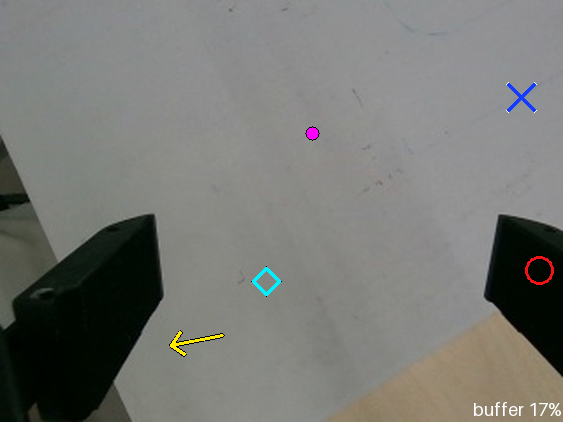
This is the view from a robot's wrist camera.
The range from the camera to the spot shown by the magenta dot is 278 mm.
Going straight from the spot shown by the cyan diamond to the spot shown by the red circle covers 192 mm.
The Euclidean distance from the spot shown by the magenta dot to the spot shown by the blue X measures 168 mm.
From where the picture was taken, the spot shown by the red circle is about 80 mm away.
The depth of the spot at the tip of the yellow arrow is 247 mm.
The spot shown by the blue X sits 292 mm from the camera.
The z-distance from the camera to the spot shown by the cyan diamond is 257 mm.
